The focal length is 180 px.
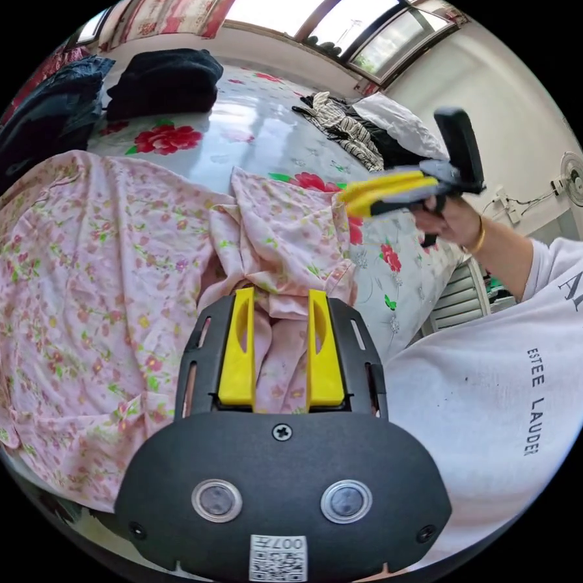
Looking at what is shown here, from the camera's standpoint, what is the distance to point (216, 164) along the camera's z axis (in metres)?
0.323

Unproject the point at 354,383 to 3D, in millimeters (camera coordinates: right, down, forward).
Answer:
(26, 38, 68)

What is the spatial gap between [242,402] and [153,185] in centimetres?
38.3

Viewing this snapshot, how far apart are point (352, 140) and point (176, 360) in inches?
40.31

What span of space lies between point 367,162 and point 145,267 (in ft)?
3.020

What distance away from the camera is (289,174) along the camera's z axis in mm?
412

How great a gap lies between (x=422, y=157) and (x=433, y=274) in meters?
0.638

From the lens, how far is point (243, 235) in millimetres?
265

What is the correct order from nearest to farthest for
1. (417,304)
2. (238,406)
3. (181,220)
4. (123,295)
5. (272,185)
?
(238,406) < (123,295) < (181,220) < (272,185) < (417,304)

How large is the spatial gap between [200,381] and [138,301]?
0.213 meters

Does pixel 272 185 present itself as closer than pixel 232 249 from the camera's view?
No

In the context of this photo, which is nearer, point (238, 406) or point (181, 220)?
point (238, 406)

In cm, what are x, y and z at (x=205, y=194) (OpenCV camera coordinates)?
(-15.5, -17.7, 28.5)

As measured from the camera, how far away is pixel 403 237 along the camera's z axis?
0.592m

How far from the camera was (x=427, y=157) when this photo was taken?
64.4 cm

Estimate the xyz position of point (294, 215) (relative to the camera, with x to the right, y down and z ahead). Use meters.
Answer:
(0.006, -0.151, 0.348)

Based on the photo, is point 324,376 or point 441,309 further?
point 441,309

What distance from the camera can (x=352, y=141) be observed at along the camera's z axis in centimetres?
66.2

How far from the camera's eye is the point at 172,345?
7.84 inches

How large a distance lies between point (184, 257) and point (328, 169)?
519 millimetres

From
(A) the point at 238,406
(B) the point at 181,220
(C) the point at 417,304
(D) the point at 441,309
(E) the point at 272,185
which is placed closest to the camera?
(A) the point at 238,406

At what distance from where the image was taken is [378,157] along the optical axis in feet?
2.392

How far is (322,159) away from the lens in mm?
522
